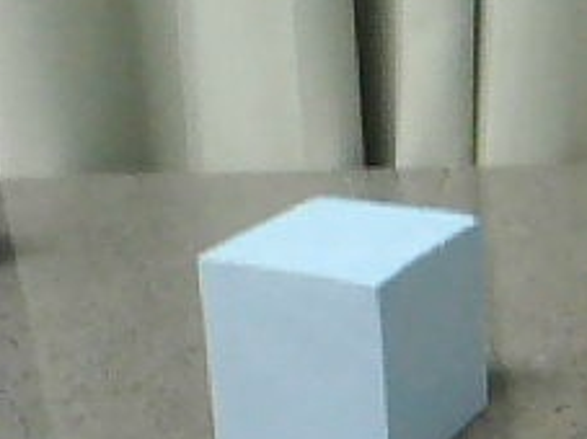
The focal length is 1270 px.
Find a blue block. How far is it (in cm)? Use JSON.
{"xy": [345, 306], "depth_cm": 33.8}
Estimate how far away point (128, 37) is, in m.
0.683
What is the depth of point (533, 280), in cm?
49.6
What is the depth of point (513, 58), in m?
0.636
